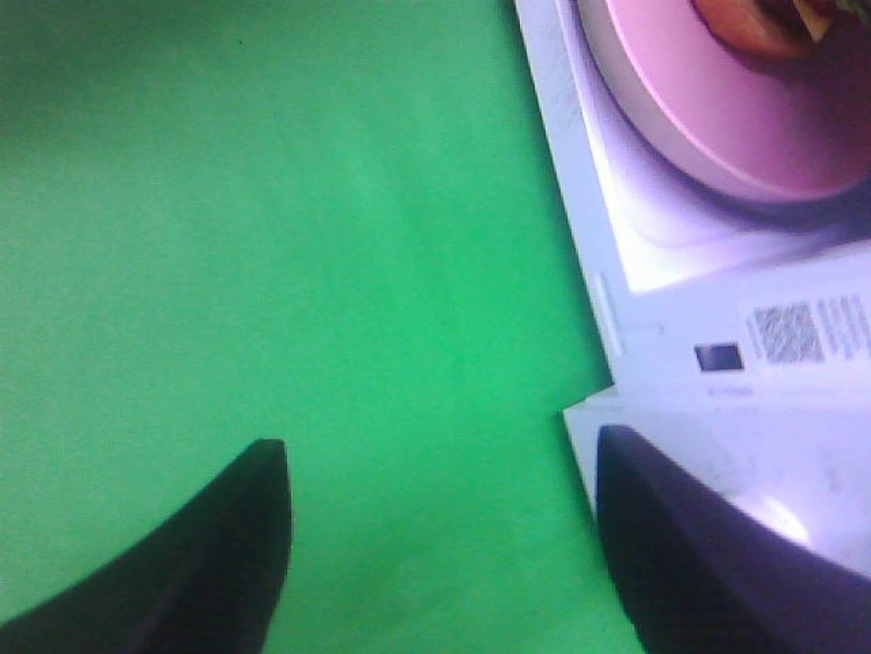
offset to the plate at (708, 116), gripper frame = Right: 13.1 centimetres, up: 3.9 centimetres and forward: 22.4 centimetres
